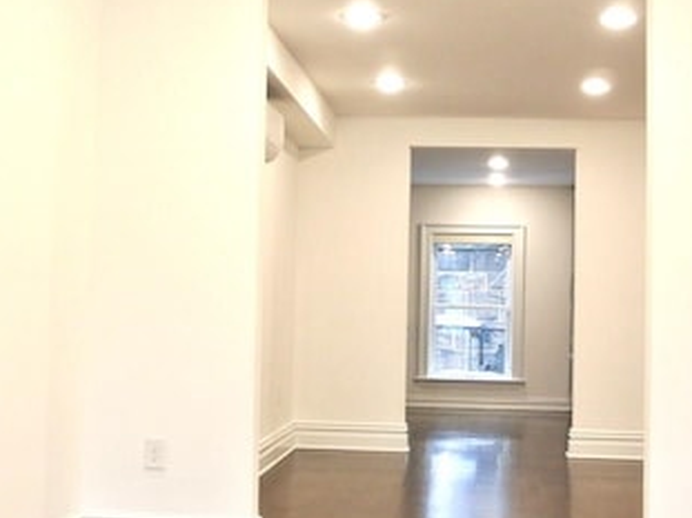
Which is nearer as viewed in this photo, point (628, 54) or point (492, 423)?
point (628, 54)

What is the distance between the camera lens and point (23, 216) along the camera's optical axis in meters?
3.24

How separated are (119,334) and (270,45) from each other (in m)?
1.69

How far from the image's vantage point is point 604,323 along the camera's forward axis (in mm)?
6860

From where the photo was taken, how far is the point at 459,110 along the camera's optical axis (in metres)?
6.63

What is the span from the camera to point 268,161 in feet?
19.2

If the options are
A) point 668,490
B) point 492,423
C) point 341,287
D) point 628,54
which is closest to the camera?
point 668,490

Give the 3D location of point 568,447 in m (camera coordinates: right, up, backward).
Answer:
(1.64, -1.39, -7.01)

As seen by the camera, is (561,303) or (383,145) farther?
(561,303)

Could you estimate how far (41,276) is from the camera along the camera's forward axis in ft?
11.1

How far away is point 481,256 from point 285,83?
6.08m

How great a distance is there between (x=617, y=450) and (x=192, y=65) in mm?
4445

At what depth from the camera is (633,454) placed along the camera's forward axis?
678 cm

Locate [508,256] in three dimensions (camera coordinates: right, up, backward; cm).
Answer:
(180, 2, -1066)

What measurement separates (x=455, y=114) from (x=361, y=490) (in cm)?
280

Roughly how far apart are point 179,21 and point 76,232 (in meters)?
0.92

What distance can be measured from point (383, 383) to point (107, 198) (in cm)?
353

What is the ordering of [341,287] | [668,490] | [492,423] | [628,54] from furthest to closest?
[492,423], [341,287], [628,54], [668,490]

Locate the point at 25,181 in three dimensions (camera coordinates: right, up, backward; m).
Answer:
(-1.06, 0.26, -3.25)

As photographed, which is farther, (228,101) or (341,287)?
(341,287)

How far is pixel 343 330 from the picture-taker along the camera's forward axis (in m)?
6.98

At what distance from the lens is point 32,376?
3.32 meters

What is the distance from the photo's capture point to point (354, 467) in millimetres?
6150
